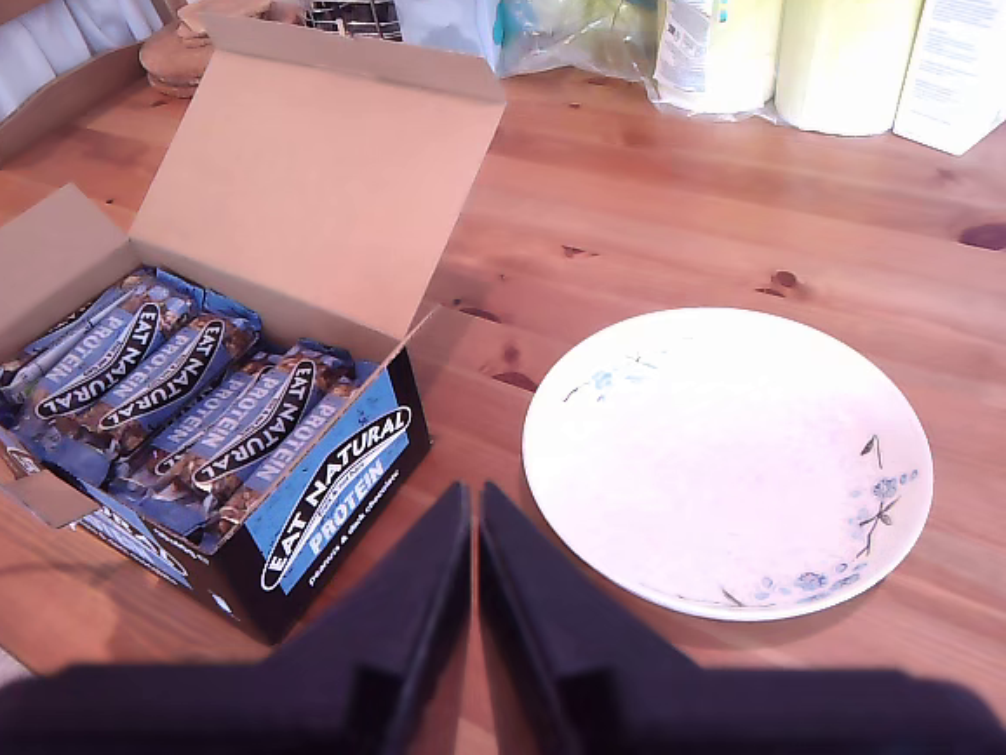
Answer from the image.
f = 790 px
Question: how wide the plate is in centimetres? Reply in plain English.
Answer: roughly 19.2 centimetres

